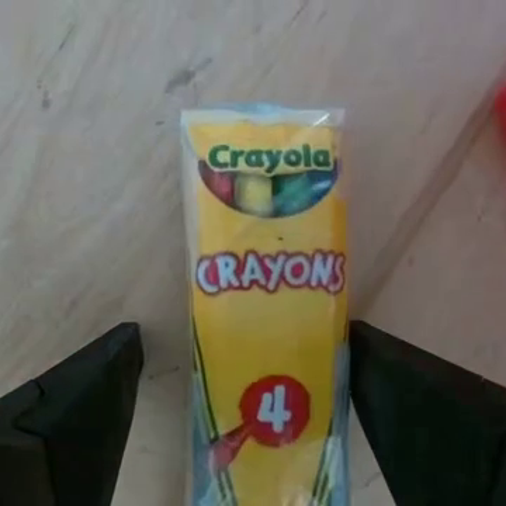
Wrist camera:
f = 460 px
Lining my fingers up with the yellow Crayola crayon pack near [269, 304] takes a sideways move of 0.004 meters to the right.
As shown by the wrist cam, the gripper reaches the yellow Crayola crayon pack near [269, 304] in aim by moving up.
